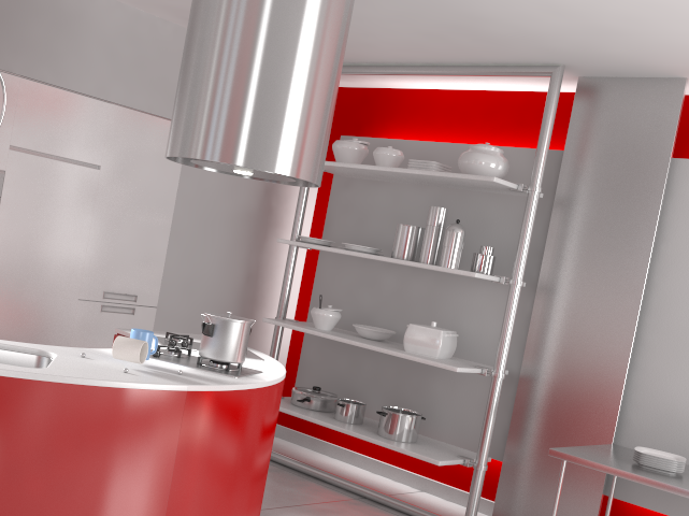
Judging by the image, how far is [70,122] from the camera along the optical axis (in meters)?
5.36

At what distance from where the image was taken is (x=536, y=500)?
5.23 meters

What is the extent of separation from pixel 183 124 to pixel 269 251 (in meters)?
3.06

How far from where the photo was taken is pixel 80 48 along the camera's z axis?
5.34 meters

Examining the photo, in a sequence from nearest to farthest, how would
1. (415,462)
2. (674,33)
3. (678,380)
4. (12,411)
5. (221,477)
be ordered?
(12,411), (221,477), (674,33), (678,380), (415,462)

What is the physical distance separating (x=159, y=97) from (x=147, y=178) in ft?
1.64

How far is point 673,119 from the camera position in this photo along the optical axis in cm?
502

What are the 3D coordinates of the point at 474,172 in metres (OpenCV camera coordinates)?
(0.72, -0.47, 5.35)

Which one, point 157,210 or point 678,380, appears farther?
point 157,210

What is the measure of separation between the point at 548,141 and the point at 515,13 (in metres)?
0.98

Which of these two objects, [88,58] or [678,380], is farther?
[88,58]

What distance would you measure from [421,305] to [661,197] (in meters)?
1.60

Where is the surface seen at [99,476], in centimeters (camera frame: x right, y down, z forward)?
(-76, 68, 289)

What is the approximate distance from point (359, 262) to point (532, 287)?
128 centimetres

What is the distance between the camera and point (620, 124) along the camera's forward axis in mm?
5200

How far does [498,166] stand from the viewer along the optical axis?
209 inches

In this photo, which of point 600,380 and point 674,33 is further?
point 600,380

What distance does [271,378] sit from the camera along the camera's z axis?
3597mm

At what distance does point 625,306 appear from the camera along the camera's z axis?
16.6 ft

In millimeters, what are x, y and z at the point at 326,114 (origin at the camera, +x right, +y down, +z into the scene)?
(-74, -564, 3794)

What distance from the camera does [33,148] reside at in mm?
5201

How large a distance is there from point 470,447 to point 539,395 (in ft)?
1.90

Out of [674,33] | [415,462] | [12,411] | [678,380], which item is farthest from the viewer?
[415,462]
